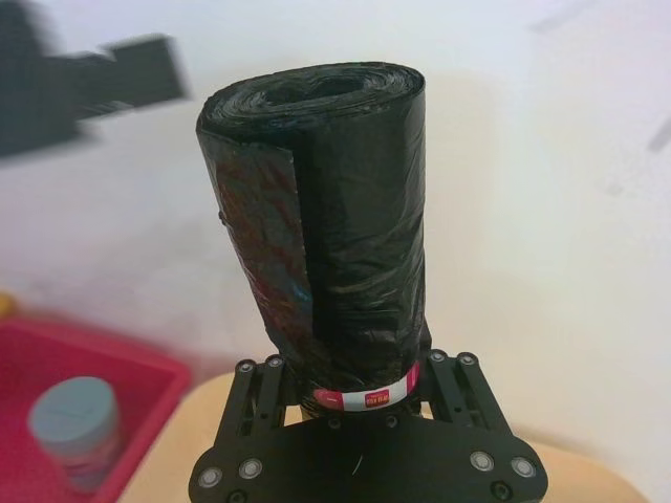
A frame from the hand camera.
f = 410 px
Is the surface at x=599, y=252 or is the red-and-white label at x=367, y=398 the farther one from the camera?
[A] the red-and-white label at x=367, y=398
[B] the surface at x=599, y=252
B
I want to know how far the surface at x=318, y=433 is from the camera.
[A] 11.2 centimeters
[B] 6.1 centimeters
A
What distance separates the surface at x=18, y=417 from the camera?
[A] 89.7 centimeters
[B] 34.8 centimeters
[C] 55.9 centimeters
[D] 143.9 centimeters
B
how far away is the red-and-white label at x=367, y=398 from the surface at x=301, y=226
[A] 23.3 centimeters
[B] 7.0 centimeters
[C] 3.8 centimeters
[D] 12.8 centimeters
B
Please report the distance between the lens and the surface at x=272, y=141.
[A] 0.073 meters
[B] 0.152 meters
A
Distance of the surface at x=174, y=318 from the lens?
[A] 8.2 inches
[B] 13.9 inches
B
